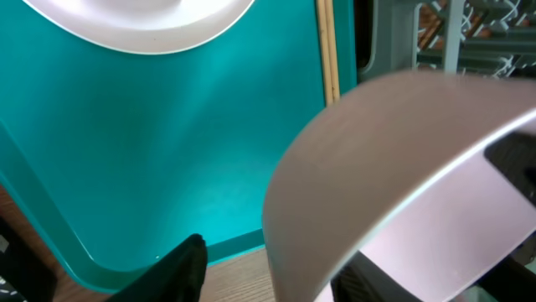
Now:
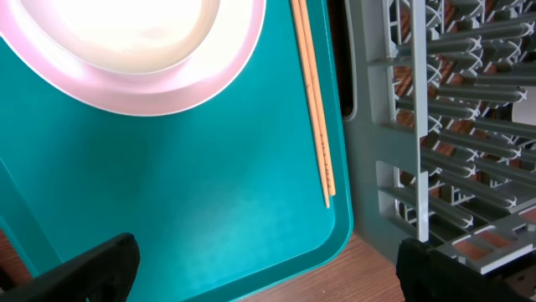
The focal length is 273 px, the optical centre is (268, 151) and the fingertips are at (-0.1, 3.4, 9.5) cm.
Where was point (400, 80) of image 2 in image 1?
[424, 30]
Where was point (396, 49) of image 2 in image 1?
out of view
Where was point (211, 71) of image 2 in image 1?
[215, 8]
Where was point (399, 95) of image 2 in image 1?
[421, 47]
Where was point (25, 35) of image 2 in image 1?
out of view
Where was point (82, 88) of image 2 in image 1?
[77, 20]
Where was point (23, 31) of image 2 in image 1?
out of view
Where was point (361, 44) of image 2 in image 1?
out of view
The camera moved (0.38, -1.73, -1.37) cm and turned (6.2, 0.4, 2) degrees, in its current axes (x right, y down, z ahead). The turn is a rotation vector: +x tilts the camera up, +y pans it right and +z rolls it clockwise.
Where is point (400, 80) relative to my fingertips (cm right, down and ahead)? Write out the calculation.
In image 1: (424, 30)
Lens distortion: small
Corrected for the turn = (424, 30) rotated by (-6.2, -0.4, -2) degrees = (412, 59)
Disparity in y = 59 − 80 = -21 px
Pixels from centre = 59 − 151 = -92 px
Depth = (focal length × move down − pixels from centre × move ahead) ÷ disparity = (273 × (-1.73) − (-92) × (-1.37)) ÷ (-21) = (-472.29 − 126.04) ÷ (-21) = -598.33 ÷ (-21) = 28.5 cm
Right of the camera = (x − centre x) × depth ÷ focal length = (400 − 268) × 28.5 ÷ 273 = 13.8 cm
Down from the camera = (y − centre y) × depth ÷ focal length = (80 − 151) × 28.5 ÷ 273 = -7.4 cm
Offset = (right, down, depth) − fingertips = (13.8, -7.4, 28.5) − (-0.1, 3.4, 9.5) = (13.9, -10.8, 19.0) cm
If I closed now, would that point be between the fingertips? no
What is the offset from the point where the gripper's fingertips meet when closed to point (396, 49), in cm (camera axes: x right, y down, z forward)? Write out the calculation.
In image 1: out of view, so can't triangulate
Depth ≈ 26.0 cm
Right of the camera ≈ 12.3 cm
Down from the camera ≈ -9.9 cm
Offset = (right, down, depth) − fingertips = (12.3, -9.9, 26.0) − (-0.1, 3.4, 9.5) = (12.4, -13.3, 16.5) cm
If I closed now, would that point be between the fingertips? no
